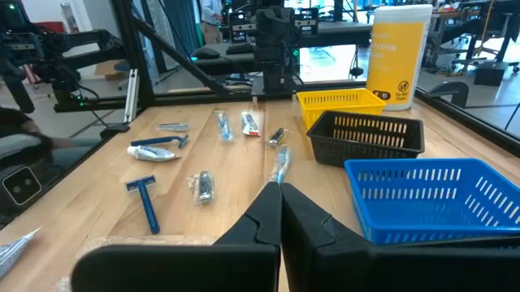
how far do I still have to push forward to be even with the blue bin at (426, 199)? 179 millimetres
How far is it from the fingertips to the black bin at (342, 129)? 401 millimetres
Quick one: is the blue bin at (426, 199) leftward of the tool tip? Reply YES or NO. NO
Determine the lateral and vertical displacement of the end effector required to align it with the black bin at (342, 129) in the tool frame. right: 144 millimetres, down: 82 millimetres
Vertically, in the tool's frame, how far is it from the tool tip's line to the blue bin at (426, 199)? down: 115 millimetres
